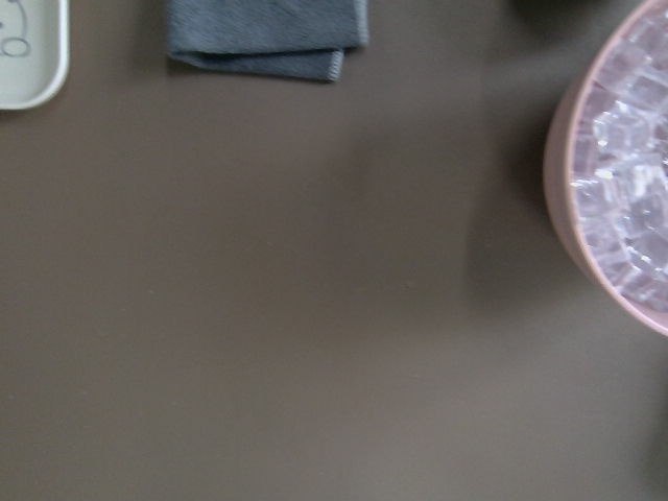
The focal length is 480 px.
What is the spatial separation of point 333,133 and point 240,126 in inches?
2.48

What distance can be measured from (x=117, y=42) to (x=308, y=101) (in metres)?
0.132

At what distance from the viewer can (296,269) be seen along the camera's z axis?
1.108ft

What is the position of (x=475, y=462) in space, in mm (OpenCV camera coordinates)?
(104, 158, 356)

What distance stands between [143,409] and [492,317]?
0.848 ft

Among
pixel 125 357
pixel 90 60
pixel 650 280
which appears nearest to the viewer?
pixel 650 280

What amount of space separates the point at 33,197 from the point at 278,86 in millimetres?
183

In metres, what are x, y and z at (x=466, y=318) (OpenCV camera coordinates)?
(0.093, 0.050, 0.344)

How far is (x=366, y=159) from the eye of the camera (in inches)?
13.00

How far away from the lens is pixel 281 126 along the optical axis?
32.7 cm

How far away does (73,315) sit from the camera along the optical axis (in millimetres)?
338

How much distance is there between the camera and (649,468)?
360 millimetres

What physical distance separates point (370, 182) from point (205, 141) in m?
0.115

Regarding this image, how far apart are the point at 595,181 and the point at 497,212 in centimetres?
6.4

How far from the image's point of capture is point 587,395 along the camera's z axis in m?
0.353

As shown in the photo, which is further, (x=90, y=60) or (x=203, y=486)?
(x=203, y=486)

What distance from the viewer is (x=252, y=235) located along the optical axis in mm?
334

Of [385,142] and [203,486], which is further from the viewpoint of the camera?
[203,486]

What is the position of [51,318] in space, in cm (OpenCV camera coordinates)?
(-19.9, 4.9, 33.8)

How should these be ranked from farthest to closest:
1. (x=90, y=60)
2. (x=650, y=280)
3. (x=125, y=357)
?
1. (x=125, y=357)
2. (x=90, y=60)
3. (x=650, y=280)

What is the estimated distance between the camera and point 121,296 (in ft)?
1.107

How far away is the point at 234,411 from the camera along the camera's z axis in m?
0.348

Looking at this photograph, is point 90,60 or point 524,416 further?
point 524,416
